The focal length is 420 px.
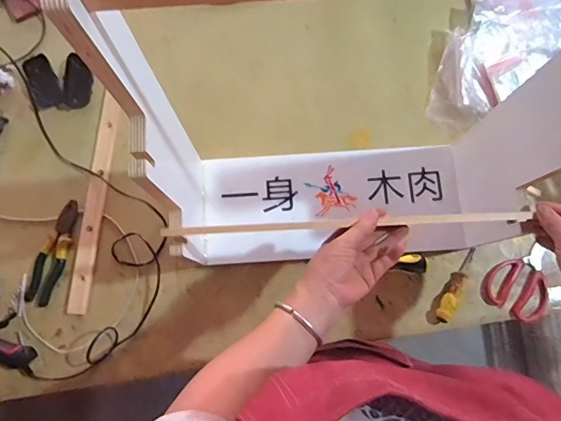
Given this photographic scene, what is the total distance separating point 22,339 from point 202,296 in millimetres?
314

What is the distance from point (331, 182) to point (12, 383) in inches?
25.72

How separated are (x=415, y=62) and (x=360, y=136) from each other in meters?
0.19

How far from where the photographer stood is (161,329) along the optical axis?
0.74 metres

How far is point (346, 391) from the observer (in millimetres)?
299

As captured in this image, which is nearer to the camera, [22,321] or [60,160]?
[22,321]

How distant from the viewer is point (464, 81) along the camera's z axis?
2.641 ft

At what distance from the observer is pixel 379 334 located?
74.4 cm

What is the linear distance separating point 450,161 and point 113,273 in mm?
650

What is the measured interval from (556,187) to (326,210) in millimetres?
446

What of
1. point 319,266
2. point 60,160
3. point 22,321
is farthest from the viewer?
point 60,160

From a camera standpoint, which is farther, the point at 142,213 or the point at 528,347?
the point at 528,347

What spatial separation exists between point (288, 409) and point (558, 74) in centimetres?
62.0

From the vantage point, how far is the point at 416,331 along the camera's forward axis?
74.4 centimetres

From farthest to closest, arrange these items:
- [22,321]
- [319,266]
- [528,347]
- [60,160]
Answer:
[528,347] > [60,160] > [22,321] > [319,266]

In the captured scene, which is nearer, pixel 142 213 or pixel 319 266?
pixel 319 266

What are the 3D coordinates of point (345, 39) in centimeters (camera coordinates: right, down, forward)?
(12.6, -33.4, 82.1)

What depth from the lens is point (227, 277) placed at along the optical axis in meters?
0.76

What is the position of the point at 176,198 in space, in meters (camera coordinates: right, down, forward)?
(-0.187, -0.022, 0.752)

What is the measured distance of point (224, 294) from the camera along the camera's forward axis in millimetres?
752

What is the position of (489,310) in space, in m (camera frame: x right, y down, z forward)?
(0.370, 0.178, 0.747)

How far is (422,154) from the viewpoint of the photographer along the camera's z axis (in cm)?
78.1

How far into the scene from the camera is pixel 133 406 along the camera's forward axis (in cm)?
140.9
